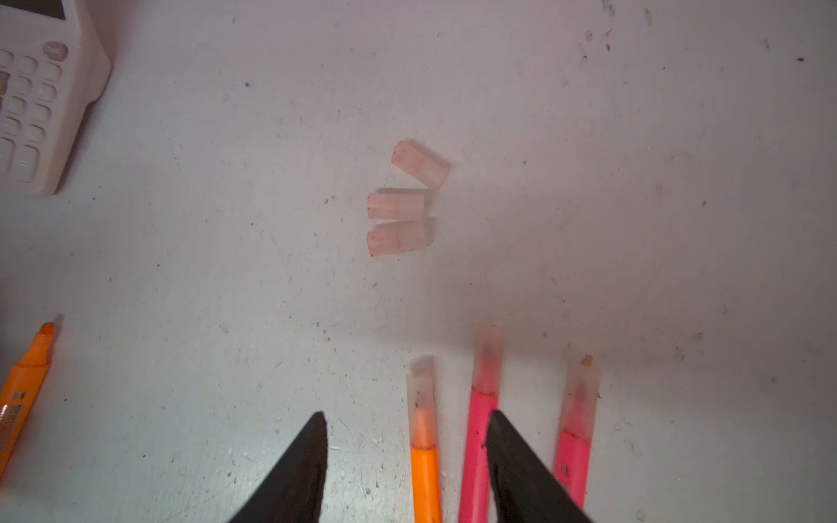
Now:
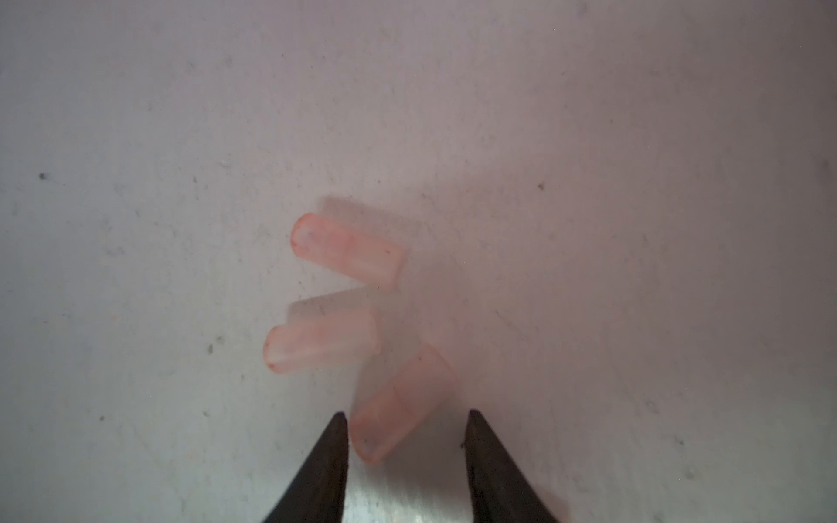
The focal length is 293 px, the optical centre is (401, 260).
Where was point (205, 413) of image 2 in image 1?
[315, 234]
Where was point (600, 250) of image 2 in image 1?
[546, 200]
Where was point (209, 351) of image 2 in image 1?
[325, 202]
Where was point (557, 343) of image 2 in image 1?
[515, 240]
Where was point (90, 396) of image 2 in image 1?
[246, 211]
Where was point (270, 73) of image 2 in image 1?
[395, 67]
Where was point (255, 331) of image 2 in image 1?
[354, 197]
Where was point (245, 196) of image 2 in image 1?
[366, 126]
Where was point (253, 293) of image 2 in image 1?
[359, 177]
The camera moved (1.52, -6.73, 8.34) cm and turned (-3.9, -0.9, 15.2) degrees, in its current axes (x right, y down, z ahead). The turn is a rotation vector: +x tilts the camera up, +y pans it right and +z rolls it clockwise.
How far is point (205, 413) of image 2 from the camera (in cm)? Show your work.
Same point in image 1: (315, 234)
Lens distortion: small, but non-square pixels can throw off triangulation
Estimated depth: about 10.9 cm
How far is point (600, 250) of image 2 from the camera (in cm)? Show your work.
Same point in image 1: (546, 200)
Lens distortion: small
With the camera's turn undone = (546, 200) rotated by (3.9, 0.9, -15.2) degrees = (531, 141)
Parallax in y = 141 - 250 = -109 px
Pixels from centre = 141 - 260 = -119 px
Depth = (focal length * move down - pixels from centre * move ahead) / parallax = (293 * (-6.73) - (-119) * 8.34) / (-109) = (-1971.89 - (-992.46)) / (-109) = -979.43 / (-109) = 9.0 cm
